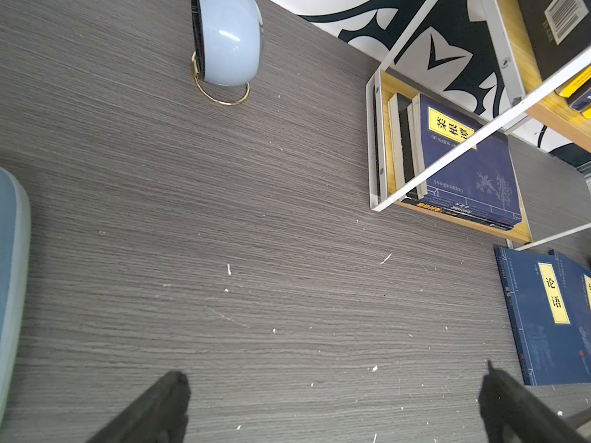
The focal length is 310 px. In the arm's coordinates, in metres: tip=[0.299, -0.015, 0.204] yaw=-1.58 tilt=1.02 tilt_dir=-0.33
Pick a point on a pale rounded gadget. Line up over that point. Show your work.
Pale rounded gadget: at (227, 31)
Where the gripper would land: (219, 389)
Error right in the picture ≈ -0.050 m, ignoring height (the point only appears right of the landing spot because of the viewpoint)
Error up in the picture ≈ 0.259 m
Picture right, in the arm's axes = (cos(yaw), sin(yaw)) = (cos(-1.58), sin(-1.58)) = (-0.009, -1.000)
Picture up, in the arm's axes = (-sin(yaw), cos(yaw)) = (1.000, -0.009)
Move = error right · picture right + error up · picture up = -0.050 · (-0.009, -1.000) + 0.259 · (1.000, -0.009) = (0.259, 0.048) m
Goal = tip + move = (0.299, -0.015) + (0.259, 0.048) = (0.558, 0.033) m
Distance to move = √(0.259² + 0.048²) = 0.263 m
Lined up before moving (within 0.02 m)? 0.263 ≥ 0.02, so no
